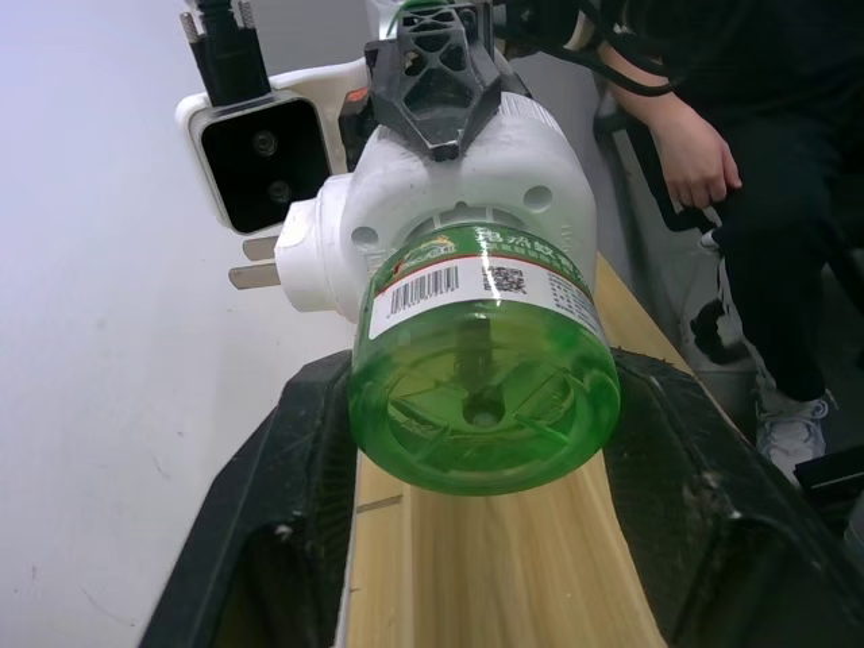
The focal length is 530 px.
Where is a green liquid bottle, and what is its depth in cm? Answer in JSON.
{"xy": [483, 392], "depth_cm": 8.0}
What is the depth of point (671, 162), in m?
0.838
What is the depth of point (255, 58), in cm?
16.1
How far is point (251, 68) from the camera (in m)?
0.160
